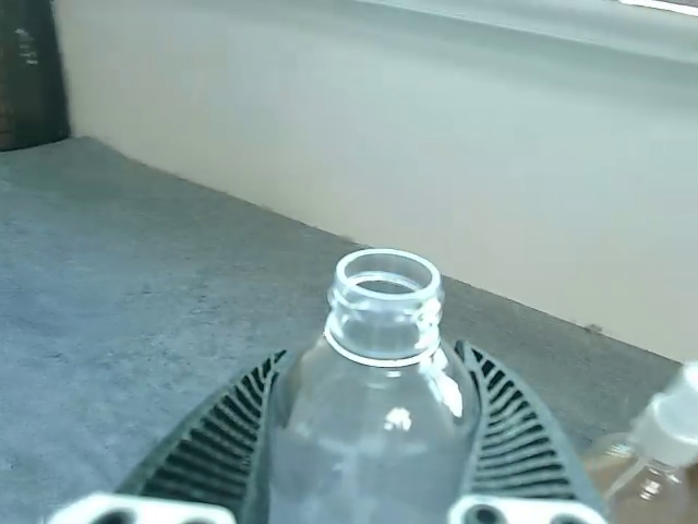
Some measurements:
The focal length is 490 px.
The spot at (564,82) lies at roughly 41.0 cm from the camera.
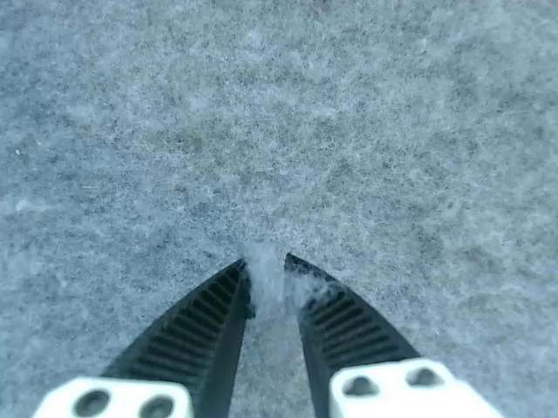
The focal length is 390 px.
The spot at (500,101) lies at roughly 13.6 cm from the camera.
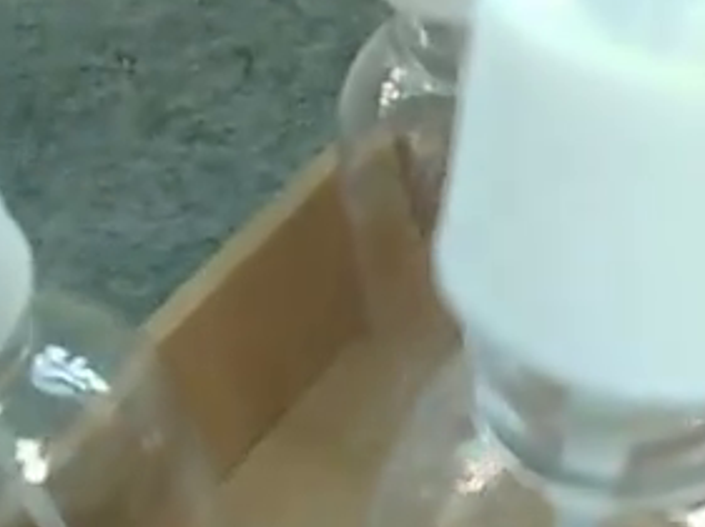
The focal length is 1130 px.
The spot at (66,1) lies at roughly 36.4 cm from the camera.
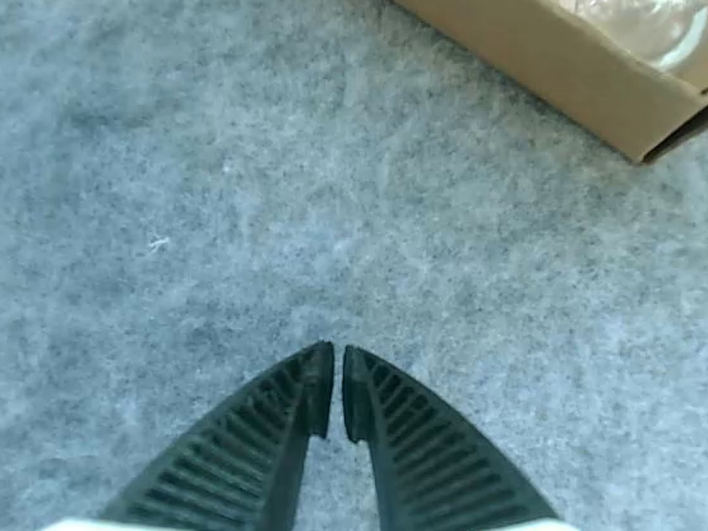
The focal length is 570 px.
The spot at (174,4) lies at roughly 16.5 cm from the camera.
